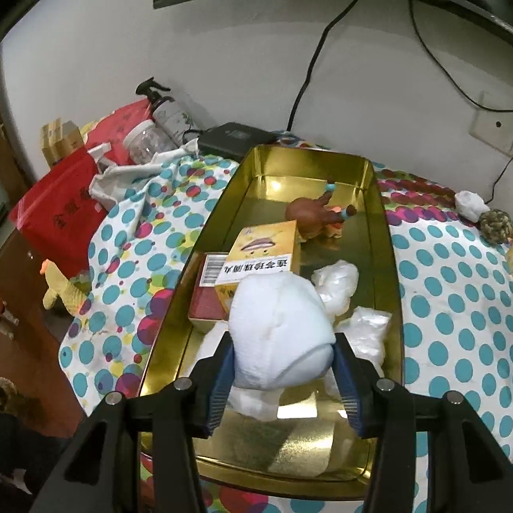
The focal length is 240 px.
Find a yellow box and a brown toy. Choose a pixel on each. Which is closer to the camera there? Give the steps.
Yellow box: pixel (262, 263), depth ≈ 17.2 cm
Brown toy: pixel (313, 215), depth ≈ 22.1 cm
Depths: 17.2 < 22.1
Closer to the camera: yellow box
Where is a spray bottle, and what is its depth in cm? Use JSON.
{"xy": [169, 111], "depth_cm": 35.1}
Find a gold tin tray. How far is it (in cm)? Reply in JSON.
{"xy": [384, 253], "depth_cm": 19.6}
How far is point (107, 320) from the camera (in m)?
0.194
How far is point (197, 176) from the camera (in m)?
0.328
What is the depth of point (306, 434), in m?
0.146
